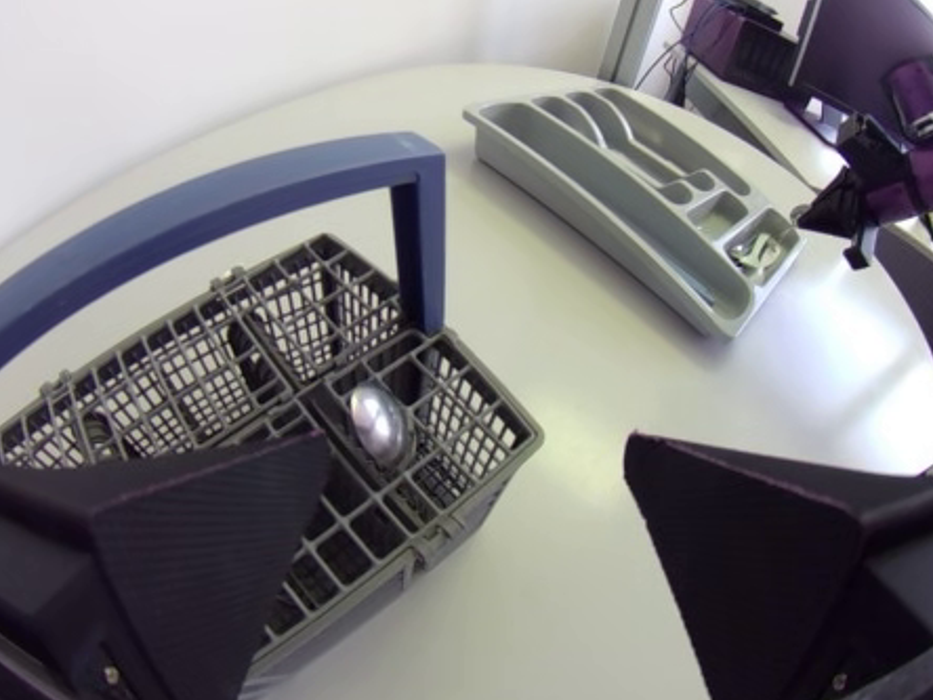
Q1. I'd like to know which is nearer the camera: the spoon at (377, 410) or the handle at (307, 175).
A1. the handle

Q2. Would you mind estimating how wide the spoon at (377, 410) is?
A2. ~1.7 centimetres

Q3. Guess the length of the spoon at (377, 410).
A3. ~2.8 centimetres

